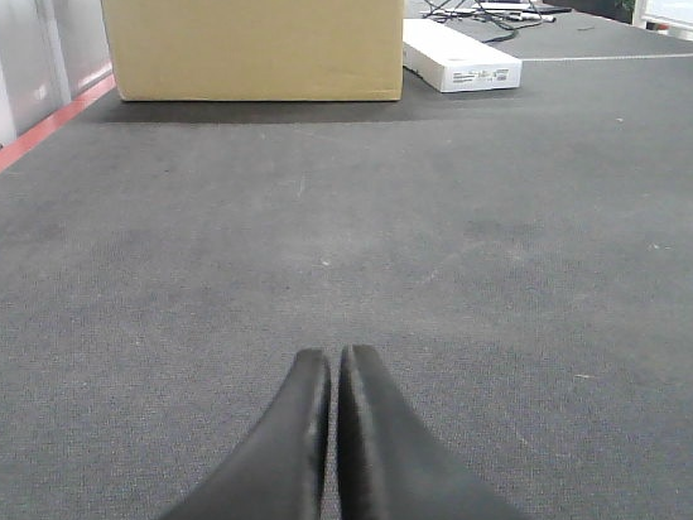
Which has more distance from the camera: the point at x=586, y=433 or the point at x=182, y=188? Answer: The point at x=182, y=188
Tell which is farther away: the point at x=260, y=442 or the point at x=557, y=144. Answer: The point at x=557, y=144
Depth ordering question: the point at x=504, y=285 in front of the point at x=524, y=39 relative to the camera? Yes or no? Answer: Yes
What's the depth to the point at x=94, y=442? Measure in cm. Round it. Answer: 33 centimetres
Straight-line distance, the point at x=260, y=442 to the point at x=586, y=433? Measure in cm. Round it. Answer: 30 centimetres
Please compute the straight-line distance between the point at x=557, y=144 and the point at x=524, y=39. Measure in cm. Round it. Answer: 86 centimetres
